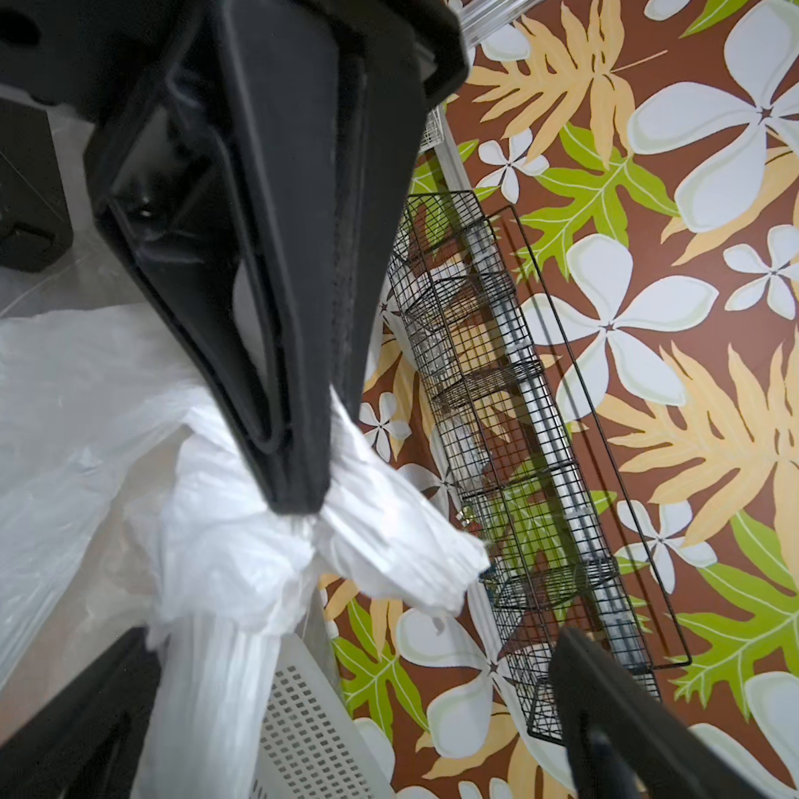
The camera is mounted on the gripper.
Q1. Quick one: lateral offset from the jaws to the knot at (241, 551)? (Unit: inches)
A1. Left by 0.9 inches

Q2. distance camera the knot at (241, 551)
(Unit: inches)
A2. Approx. 3.4 inches

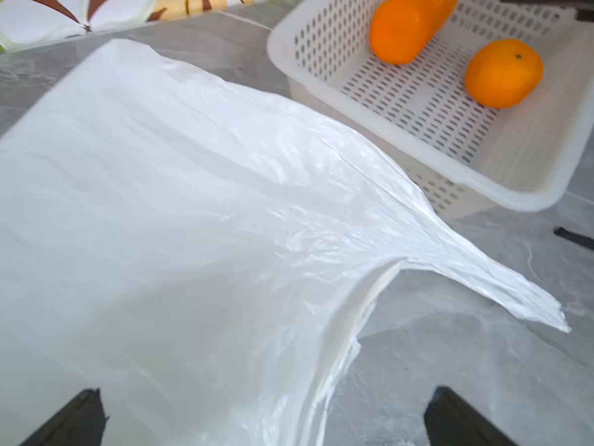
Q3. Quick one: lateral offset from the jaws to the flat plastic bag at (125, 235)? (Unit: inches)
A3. Left by 4.1 inches

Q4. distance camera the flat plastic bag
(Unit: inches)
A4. Approx. 9.9 inches

